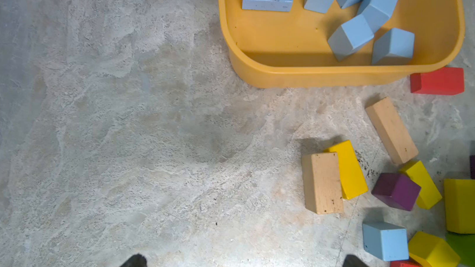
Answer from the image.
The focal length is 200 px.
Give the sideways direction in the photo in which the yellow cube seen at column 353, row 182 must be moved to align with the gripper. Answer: left
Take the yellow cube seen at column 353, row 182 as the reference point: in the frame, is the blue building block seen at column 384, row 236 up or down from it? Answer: down
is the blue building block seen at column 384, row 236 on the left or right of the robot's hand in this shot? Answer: right
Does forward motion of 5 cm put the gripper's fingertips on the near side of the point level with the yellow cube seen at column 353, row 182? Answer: yes
